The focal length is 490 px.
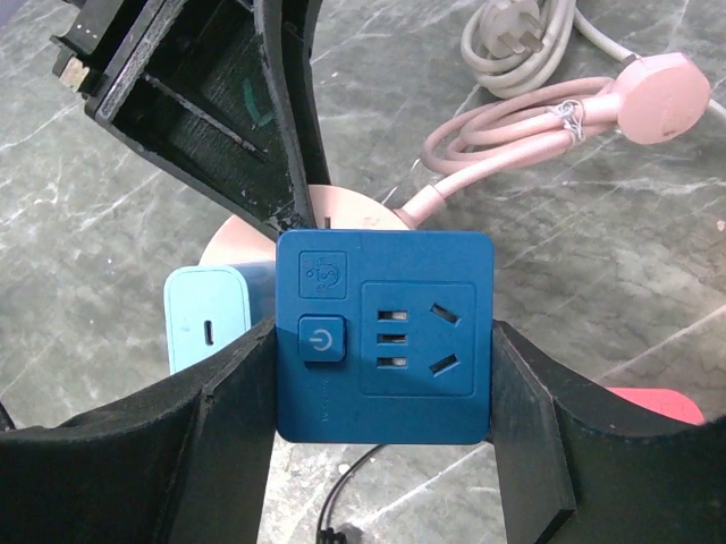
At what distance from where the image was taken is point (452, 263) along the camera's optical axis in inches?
5.20

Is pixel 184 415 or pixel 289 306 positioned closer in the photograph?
pixel 184 415

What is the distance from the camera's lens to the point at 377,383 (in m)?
0.13

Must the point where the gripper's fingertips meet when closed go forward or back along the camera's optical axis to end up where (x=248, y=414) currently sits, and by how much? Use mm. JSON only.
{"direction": "back", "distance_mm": 36}

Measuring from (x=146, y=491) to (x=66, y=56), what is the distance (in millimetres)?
152

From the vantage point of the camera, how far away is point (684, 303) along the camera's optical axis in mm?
222

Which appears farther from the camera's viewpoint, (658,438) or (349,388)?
(349,388)

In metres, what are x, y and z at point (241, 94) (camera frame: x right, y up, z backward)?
(-0.043, 0.063, -0.179)

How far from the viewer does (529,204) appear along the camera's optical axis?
26.8 centimetres

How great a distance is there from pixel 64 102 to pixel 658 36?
0.48 meters

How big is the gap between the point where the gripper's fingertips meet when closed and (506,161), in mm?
97

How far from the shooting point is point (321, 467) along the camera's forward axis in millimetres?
260

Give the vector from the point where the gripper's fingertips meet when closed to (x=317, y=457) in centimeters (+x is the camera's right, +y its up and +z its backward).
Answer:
(-3.2, -8.0, -11.4)

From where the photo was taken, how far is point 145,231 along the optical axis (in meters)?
0.37

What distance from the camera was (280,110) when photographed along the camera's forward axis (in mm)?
176

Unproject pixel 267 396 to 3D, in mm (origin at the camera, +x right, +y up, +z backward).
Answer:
(-24, -32, -128)

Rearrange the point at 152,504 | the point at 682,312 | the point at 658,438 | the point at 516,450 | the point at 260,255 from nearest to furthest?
the point at 658,438, the point at 152,504, the point at 516,450, the point at 260,255, the point at 682,312

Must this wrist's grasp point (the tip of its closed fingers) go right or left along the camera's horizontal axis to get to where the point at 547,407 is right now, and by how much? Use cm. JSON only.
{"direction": "right", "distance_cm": 2.3}

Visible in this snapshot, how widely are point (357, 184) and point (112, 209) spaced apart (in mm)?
199

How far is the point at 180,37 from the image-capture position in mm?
170

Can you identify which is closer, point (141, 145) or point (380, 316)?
point (380, 316)

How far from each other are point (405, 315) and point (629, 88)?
0.14 meters

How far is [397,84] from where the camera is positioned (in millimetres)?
331

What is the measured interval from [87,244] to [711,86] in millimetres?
425

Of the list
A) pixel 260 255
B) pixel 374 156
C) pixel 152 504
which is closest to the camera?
pixel 152 504

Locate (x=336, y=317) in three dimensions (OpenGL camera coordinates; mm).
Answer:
(-7, -12, -132)
